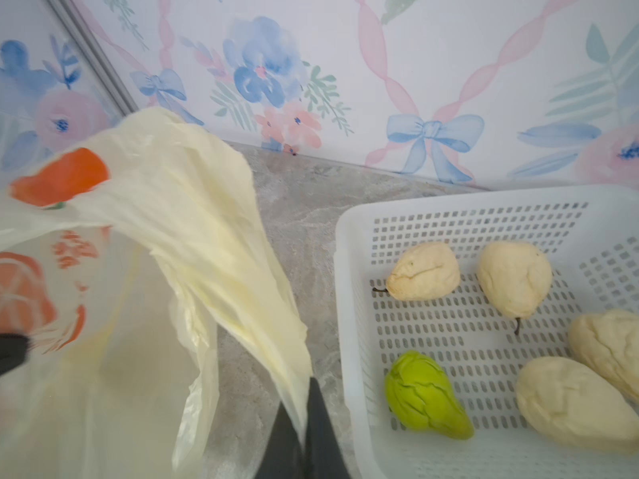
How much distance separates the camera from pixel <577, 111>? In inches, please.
14.6 inches
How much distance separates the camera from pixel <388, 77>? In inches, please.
16.5 inches
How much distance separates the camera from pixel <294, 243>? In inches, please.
17.7 inches
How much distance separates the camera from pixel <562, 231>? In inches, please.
14.3 inches
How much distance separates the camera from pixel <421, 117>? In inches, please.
17.5 inches
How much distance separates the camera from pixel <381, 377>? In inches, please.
12.9 inches
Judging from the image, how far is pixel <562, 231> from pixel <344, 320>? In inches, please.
12.5 inches
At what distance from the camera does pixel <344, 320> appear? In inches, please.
10.6 inches
